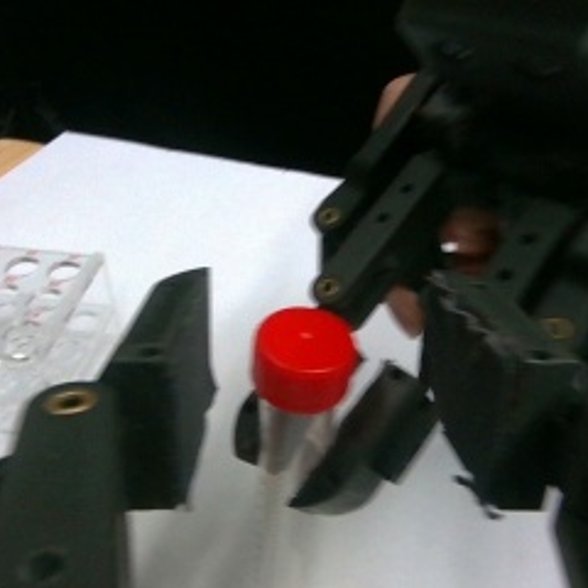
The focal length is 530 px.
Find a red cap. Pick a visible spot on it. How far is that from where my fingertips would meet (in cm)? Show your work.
Where the fingertips would meet: pixel (318, 325), depth ~ 11.2 cm
Red cap: pixel (302, 368), depth ~ 10.0 cm
Ahead = object depth - fingertip depth = 10.0 - 11.2 = -1.2 cm
Right of the fingertips ~ -0.4 cm
Down from the fingertips ~ 0.8 cm
Total distance = sqrt(ahead**2 + right**2 + down**2) = sqrt((-1.2)**2 + (-0.4)**2 + 0.8**2) = 1.5 cm
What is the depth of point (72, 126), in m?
1.36
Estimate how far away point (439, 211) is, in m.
0.16
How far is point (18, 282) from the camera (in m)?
0.28
